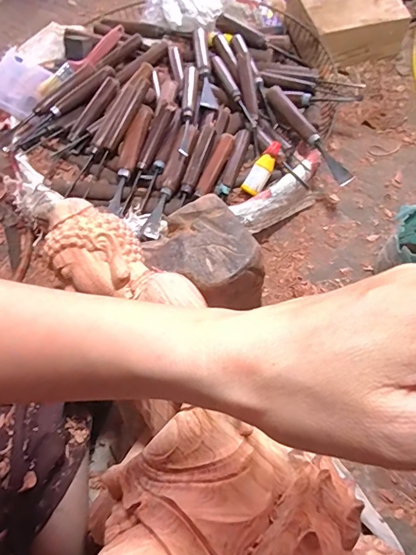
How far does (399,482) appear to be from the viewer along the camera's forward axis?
431mm

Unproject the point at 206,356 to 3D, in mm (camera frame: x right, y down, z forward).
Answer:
(-1, 28, 148)

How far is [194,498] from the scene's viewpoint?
222 mm

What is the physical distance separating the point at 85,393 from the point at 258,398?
0.080 m

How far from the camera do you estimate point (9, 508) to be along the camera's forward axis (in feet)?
1.155

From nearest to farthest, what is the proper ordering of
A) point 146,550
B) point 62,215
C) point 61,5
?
point 146,550 < point 62,215 < point 61,5

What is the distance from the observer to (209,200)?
15.88 inches

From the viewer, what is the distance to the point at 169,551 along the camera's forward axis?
19.9 centimetres

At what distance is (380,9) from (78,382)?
72.0 cm

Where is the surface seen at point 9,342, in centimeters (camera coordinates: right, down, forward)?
(-8.5, 2.8, 17.7)

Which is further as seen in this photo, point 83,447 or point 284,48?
point 284,48

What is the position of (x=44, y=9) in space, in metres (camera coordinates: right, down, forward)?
(-0.332, -0.543, 0.838)

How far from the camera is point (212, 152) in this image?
542 mm

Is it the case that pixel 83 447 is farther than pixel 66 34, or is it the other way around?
pixel 66 34

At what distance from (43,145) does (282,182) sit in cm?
34.3

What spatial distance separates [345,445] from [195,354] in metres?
0.057

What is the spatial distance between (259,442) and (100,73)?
0.569 m

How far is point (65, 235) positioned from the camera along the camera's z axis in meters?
0.320

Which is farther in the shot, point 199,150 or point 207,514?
point 199,150

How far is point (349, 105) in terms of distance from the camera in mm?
644

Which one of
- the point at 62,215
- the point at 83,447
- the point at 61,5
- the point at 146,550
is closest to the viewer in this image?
the point at 146,550

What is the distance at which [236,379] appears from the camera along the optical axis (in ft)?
0.468

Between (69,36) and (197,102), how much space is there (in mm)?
242
